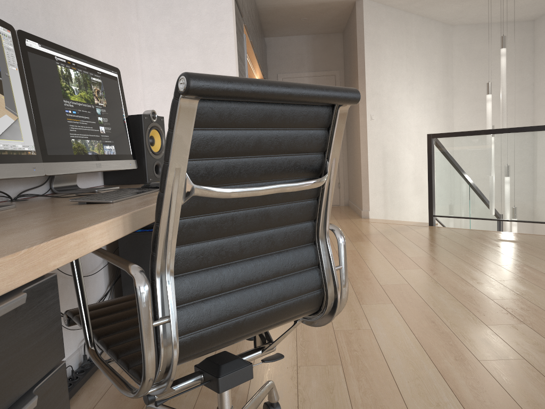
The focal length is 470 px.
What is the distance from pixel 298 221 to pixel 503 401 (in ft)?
3.37

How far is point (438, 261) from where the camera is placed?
11.6 ft

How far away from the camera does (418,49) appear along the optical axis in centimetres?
661

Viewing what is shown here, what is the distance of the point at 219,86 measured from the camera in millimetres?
797

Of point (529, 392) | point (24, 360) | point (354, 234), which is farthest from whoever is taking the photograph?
point (354, 234)

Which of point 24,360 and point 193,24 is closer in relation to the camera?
point 24,360

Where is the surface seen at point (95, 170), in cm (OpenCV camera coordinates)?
(-68, -13, 181)

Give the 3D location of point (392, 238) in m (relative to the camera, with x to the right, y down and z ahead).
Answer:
(1.16, 0.33, 4.55)

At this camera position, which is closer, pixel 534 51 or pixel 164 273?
pixel 164 273

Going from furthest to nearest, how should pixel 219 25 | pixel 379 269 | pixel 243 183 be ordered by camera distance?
pixel 379 269
pixel 219 25
pixel 243 183

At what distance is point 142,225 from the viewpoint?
1029 mm

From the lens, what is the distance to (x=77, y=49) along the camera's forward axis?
210 cm

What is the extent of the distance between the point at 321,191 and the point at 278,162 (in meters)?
0.18

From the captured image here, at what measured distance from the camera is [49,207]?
46.3 inches

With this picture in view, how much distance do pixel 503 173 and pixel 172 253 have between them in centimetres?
443

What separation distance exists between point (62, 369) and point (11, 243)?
0.62 feet

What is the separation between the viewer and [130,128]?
87.7 inches

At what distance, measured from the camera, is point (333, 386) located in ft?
5.67

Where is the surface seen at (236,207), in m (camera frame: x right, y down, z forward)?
(-0.07, 0.01, 0.98)

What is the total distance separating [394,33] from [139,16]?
4.20 meters

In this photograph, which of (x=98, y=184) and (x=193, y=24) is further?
(x=193, y=24)

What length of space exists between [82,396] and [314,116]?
4.59 feet

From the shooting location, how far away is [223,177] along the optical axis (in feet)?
3.06
